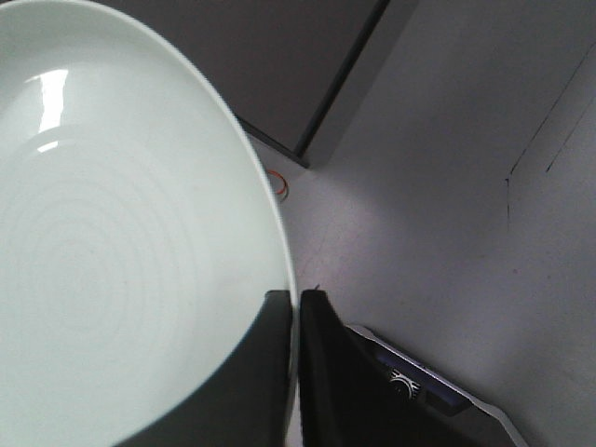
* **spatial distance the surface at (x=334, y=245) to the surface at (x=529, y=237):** 50cm
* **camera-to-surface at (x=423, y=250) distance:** 114cm
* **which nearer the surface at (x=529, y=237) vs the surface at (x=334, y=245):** the surface at (x=529, y=237)
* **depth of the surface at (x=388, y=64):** 131cm
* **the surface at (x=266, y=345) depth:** 9cm
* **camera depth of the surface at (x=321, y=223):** 130cm
